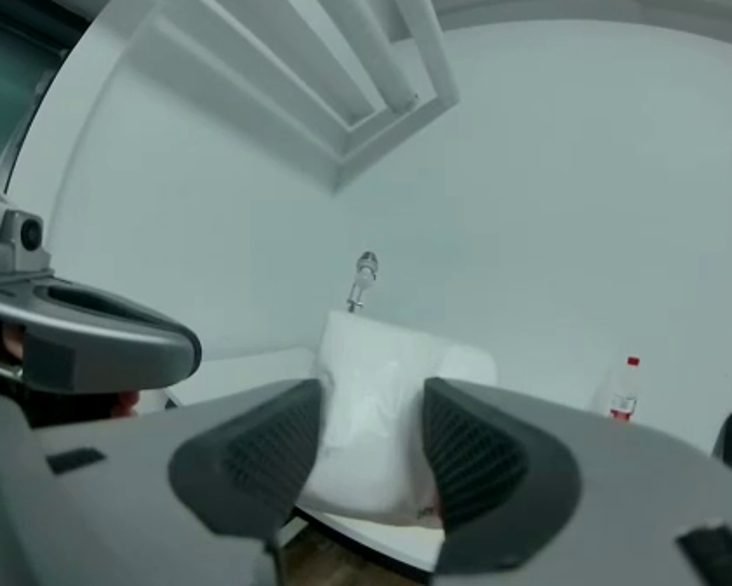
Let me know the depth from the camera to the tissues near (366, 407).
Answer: Approximately 4.6 in.
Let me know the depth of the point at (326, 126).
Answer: Approximately 40.1 in.
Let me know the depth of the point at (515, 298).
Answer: Approximately 30.3 in.
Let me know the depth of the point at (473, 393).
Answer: Approximately 3.9 in.
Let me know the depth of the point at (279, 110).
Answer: Approximately 31.7 in.
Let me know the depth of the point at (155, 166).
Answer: Approximately 21.0 in.
